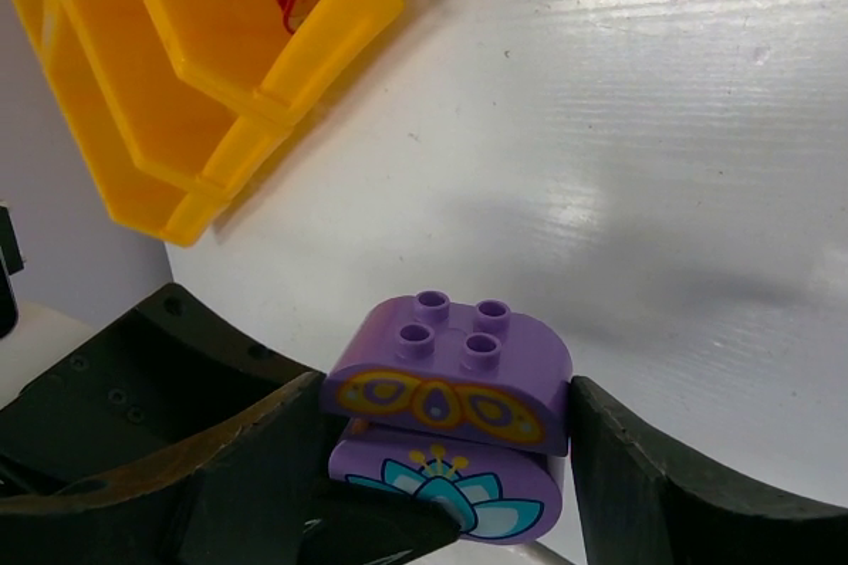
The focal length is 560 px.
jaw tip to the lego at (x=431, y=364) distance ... 1.0 cm
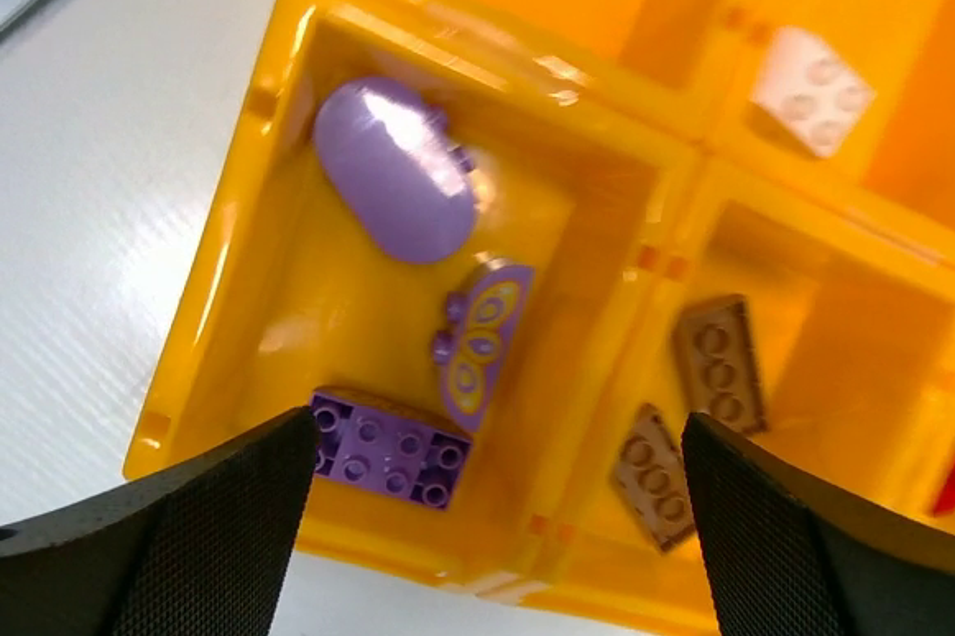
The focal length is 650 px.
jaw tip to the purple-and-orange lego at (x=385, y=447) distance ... 10.3 cm
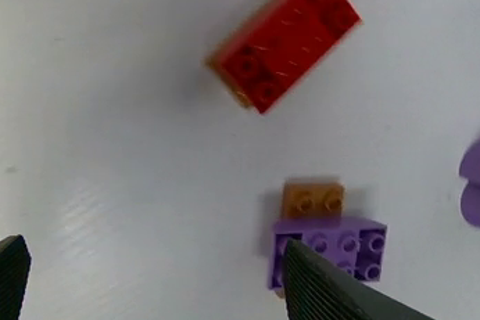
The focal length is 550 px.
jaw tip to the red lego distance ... 13.2 cm
